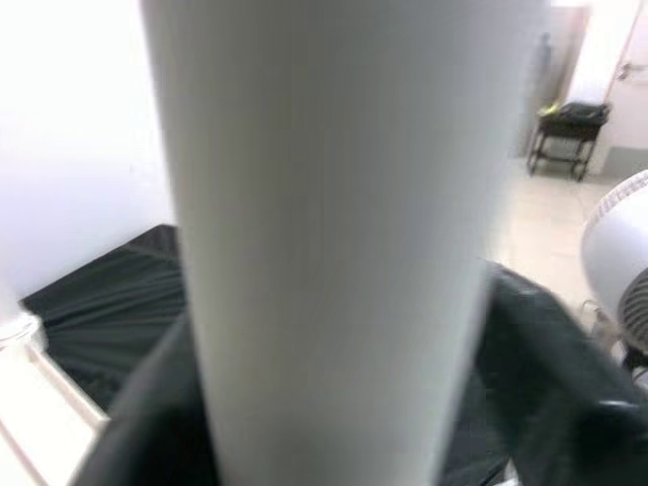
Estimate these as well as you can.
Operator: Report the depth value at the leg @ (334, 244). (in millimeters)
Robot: 50 millimeters
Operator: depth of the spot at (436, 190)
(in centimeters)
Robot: 5.0 centimeters
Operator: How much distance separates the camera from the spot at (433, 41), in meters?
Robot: 0.043 meters
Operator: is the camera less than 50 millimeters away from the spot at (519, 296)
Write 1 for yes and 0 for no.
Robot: 0
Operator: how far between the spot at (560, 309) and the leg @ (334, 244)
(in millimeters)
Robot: 44 millimeters
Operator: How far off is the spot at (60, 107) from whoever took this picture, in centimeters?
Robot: 54.5 centimeters
